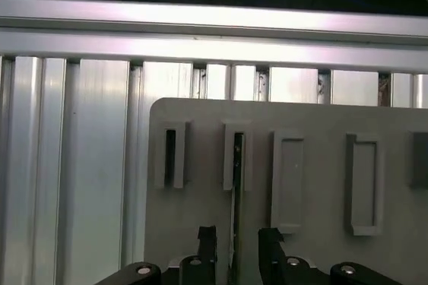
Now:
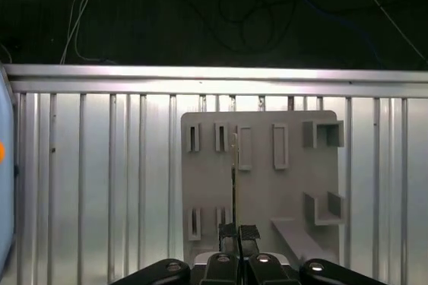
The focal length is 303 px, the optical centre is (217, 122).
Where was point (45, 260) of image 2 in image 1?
out of view
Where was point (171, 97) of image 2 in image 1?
[134, 67]
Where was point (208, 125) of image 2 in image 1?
[209, 127]
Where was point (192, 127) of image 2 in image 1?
[171, 130]
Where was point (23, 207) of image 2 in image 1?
out of view
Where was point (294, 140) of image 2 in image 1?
[391, 166]
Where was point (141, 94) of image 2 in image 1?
[71, 58]
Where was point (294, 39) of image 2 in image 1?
hidden
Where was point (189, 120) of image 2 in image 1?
[168, 113]
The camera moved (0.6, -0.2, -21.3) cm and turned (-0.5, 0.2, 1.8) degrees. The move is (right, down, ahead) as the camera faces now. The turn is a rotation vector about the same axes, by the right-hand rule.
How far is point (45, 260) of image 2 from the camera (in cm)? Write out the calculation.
In image 1: out of view, so can't triangulate
Estimated depth ≈ 39.5 cm
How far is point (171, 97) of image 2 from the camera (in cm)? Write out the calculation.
In image 1: (134, 67)
Lens distortion: small
With the camera's turn undone = (134, 67) rotated by (0.5, -0.2, -1.8) degrees = (131, 67)
Parallax in x = 131 - 171 = -40 px
Pixels from centre = 131 - 217 = -86 px
Depth = (focal length * move right - pixels from centre * move ahead) / parallax = (303 * 0.6 - (-86) * (-21.3)) / (-40) = (181.8 - 1831.8) / (-40) = -1650 / (-40) = 41.2 cm
